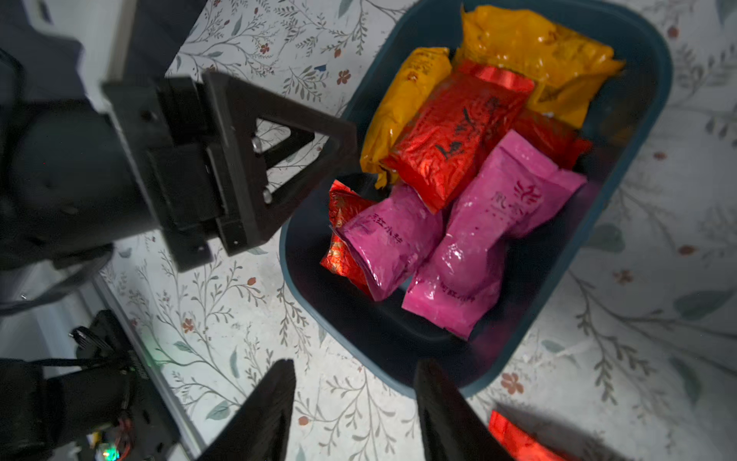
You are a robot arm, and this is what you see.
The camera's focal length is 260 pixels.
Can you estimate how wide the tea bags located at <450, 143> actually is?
Roughly 51mm.
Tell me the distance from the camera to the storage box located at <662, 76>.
Roughly 133mm.
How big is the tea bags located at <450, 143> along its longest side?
Roughly 96mm.
